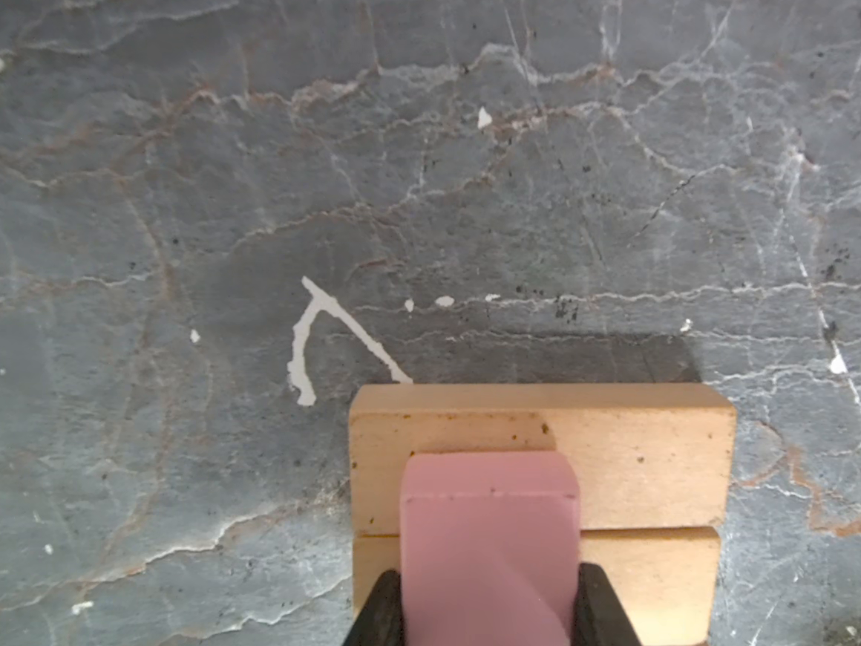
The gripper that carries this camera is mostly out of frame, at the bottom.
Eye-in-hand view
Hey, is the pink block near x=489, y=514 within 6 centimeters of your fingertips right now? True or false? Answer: true
